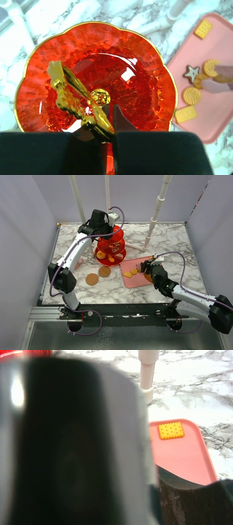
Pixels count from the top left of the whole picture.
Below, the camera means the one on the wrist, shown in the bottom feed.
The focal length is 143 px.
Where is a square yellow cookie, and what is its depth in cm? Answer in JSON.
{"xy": [171, 430], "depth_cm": 28.5}
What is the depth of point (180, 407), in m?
0.32
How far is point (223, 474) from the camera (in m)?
0.25
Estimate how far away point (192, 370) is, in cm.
36.2
